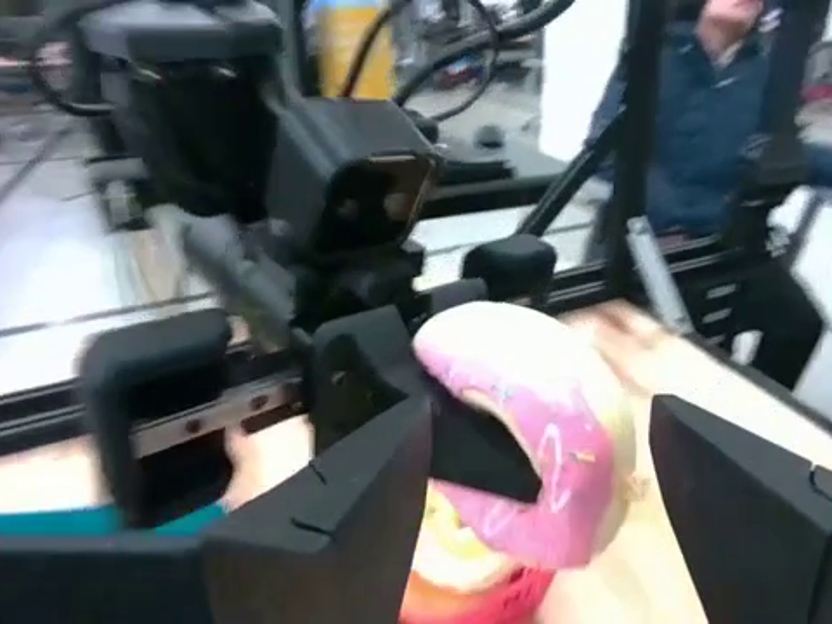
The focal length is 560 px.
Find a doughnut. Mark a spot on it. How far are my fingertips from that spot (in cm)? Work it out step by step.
Where the fingertips would meet: pixel (545, 415), depth ≈ 11.0 cm
Doughnut: pixel (510, 361), depth ≈ 15.2 cm
Forward = object depth − fingertip depth = 15.2 − 11.0 = 4.2 cm
Right of the fingertips ≈ -0.6 cm
Down from the fingertips ≈ -0.7 cm
Total distance = √(forward² + right² + down²) = √(4.2² + (-0.6)² + (-0.7)²) = 4.3 cm
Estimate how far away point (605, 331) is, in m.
0.655
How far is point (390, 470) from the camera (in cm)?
7.6
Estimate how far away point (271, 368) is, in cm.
18.3
